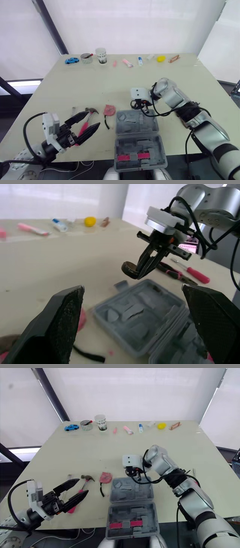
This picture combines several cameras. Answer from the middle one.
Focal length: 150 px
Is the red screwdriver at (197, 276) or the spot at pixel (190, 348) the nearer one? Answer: spot at pixel (190, 348)
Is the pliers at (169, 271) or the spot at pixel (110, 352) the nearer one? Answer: spot at pixel (110, 352)
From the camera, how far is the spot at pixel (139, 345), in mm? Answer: 239
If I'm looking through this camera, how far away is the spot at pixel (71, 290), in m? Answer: 0.084
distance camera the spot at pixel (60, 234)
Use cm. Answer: 56.6
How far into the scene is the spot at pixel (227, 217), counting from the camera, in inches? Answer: 10.4
